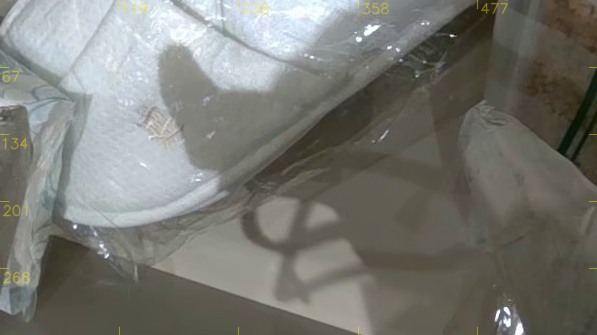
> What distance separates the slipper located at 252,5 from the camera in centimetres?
about 20.3 cm
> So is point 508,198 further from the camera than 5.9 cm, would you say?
yep
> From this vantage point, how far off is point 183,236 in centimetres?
about 29.8 cm
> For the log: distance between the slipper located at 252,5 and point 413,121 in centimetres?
about 8.0 cm
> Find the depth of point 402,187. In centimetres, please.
about 25.8 cm
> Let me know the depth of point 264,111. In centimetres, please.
about 21.9 cm
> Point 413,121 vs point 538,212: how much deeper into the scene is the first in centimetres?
about 14.4 cm
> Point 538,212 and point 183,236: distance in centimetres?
about 21.8 cm
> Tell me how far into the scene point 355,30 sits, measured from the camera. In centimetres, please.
about 20.1 cm
